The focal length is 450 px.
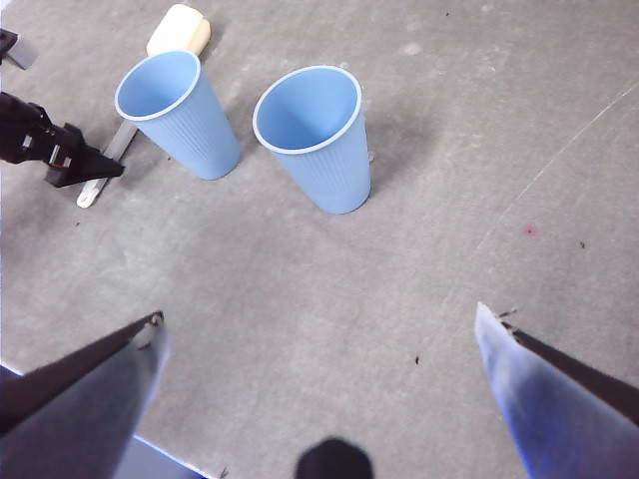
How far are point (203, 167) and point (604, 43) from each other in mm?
391

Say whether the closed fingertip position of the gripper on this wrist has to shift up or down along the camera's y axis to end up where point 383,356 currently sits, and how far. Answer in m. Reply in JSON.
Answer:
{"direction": "down", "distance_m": 0.063}

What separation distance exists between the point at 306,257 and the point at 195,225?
0.421 feet

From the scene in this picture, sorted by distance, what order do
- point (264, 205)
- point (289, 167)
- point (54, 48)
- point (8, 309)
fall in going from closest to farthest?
point (289, 167) → point (264, 205) → point (8, 309) → point (54, 48)

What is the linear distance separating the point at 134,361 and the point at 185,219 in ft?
1.213

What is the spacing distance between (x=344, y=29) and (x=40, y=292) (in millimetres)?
435

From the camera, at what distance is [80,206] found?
501 mm

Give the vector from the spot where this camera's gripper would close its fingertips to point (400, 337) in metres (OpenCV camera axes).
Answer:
(0.055, 0.049, 0.205)

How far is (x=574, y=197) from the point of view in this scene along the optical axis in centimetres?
35.0

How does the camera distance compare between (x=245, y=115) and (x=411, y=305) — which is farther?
(x=245, y=115)

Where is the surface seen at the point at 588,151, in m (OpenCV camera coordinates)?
(0.210, -0.070, 0.364)

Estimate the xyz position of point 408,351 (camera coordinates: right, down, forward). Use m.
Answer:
(0.060, 0.084, 0.333)

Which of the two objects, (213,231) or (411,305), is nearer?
(411,305)

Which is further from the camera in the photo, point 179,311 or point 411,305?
point 179,311

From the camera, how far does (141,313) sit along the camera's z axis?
16.38 inches

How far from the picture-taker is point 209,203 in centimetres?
45.6

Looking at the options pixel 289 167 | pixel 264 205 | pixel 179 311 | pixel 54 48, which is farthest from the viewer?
pixel 54 48

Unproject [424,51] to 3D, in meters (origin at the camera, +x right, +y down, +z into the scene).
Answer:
(0.100, -0.193, 0.466)

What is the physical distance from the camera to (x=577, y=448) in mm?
84

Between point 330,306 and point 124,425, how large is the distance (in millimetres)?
272

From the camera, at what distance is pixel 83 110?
58.8cm

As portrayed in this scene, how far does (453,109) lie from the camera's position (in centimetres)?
42.2

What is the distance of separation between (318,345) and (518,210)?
19.2 centimetres

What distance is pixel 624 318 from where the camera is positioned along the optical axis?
30.2cm

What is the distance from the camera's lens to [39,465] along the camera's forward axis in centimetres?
7.2

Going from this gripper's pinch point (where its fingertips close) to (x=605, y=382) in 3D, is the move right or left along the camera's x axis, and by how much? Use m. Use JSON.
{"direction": "right", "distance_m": 0.057}

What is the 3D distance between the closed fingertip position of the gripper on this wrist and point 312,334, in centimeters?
23.3
